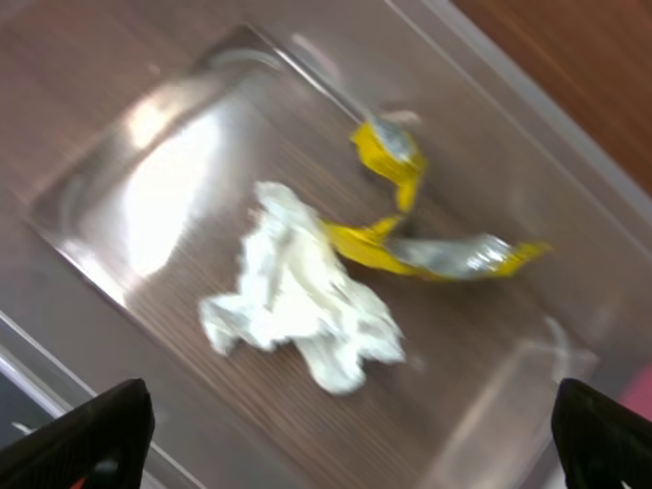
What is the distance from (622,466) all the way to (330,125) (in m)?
0.217

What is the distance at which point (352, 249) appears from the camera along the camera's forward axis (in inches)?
7.81

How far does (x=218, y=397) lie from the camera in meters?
0.224

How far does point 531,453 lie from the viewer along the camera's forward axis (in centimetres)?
24.0

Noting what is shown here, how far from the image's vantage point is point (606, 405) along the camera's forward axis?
7.5 centimetres

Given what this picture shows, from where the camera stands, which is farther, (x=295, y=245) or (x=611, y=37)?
(x=611, y=37)

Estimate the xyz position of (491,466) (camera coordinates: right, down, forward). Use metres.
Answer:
(0.092, 0.123, 0.237)

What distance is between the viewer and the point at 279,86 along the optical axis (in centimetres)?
25.2

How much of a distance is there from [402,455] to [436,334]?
0.219 ft

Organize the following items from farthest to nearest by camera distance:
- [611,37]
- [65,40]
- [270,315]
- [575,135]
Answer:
[611,37]
[65,40]
[270,315]
[575,135]

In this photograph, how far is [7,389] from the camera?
211 mm

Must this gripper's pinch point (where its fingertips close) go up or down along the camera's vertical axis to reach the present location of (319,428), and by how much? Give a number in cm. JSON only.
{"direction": "down", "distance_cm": 6.1}

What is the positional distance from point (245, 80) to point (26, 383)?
0.611ft

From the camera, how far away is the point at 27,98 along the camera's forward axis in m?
0.233

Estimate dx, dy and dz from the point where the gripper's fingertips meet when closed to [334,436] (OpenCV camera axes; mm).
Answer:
(-1, 66, 134)

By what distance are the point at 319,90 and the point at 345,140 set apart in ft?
0.107

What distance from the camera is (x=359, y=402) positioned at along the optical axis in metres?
0.233

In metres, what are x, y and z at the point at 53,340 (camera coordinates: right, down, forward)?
(-0.130, 0.046, 0.218)

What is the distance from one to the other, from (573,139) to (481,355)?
0.133m

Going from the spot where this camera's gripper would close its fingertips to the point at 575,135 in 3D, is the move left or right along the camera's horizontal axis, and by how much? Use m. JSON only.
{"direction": "right", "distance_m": 0.090}

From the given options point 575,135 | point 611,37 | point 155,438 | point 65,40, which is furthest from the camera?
point 611,37

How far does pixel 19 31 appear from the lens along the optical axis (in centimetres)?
23.8

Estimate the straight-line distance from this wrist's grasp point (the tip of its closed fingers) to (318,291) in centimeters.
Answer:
11.4

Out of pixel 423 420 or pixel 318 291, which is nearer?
pixel 318 291

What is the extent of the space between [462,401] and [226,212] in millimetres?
166

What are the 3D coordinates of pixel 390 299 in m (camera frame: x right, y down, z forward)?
(0.036, 0.030, 0.243)

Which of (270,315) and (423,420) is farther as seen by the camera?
(423,420)
